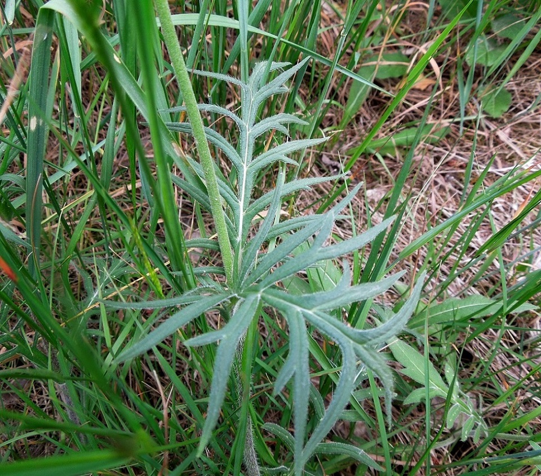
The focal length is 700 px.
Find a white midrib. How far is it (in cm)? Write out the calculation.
Pixel: (243, 184)
Edge pixels: (239, 245), (250, 105)
Size in pixels = √((250 - 239)² + (245 - 105)²) = 140 px
True size ≈ 9.0 cm
Depth = focal length · true size / size in pixels = 700 · 9.0 / 140 = 45.0 cm
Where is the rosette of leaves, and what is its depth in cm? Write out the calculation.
Pixel: (273, 273)
Edge pixels: (239, 81), (301, 470)
Size in pixels = √((301 - 239)² + (470 - 81)²) = 394 px
True size ≈ 20.8 cm
Depth = focal length · true size / size in pixels = 700 · 20.8 / 394 = 37.0 cm
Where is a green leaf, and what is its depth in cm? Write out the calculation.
Pixel: (461, 310)
Edge pixels: (411, 319), (535, 306)
Size in pixels = √((535 - 411)² + (319 - 306)²) = 125 px
True size ≈ 9.8 cm
Depth = focal length · true size / size in pixels = 700 · 9.8 / 125 = 54.9 cm
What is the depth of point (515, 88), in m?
0.723
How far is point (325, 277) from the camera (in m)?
0.542
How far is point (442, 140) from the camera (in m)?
0.710
